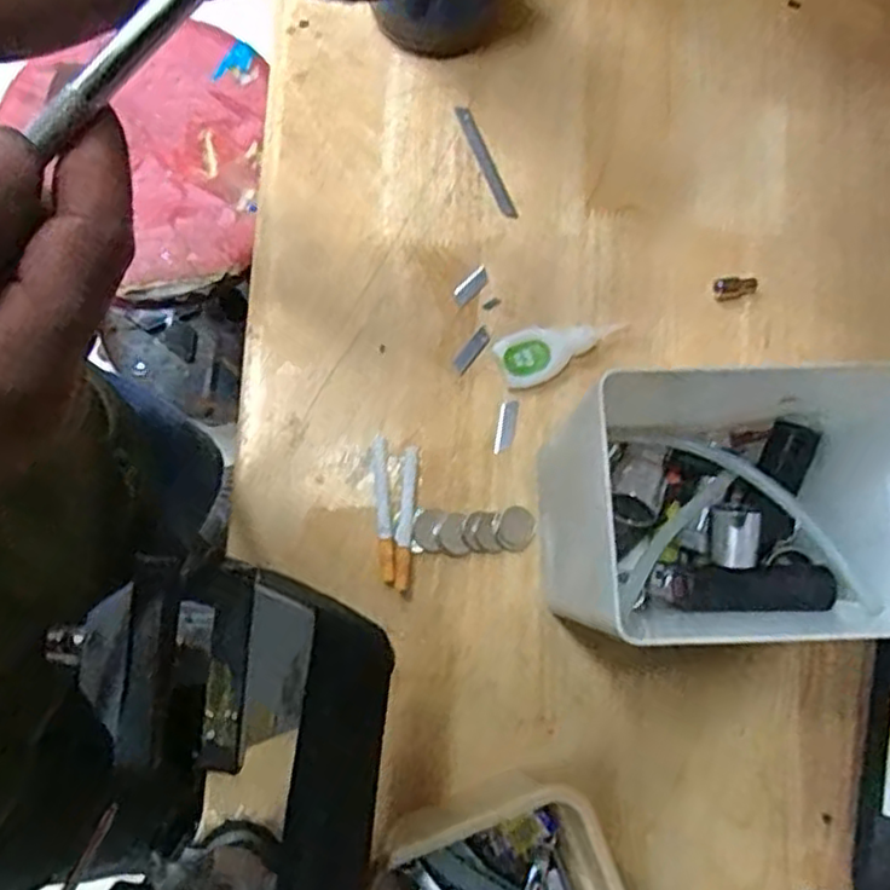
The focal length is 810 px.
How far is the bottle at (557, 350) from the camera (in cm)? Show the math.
Opposite edges: (501, 371), (621, 325)
True span ≈ 7.8 cm
Apparent span = √((621 - 501)² + (371 - 325)²) = 129 px
Depth = focal length × true span / apparent span = 810 × 7.8 / 129 = 49.0 cm
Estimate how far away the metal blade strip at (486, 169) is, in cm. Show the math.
Opposite edges: (458, 105), (512, 219)
True span ≈ 8.0 cm
Apparent span = √((512 - 458)² + (219 - 105)²) = 126 px
Depth = focal length × true span / apparent span = 810 × 8.0 / 126 = 51.4 cm
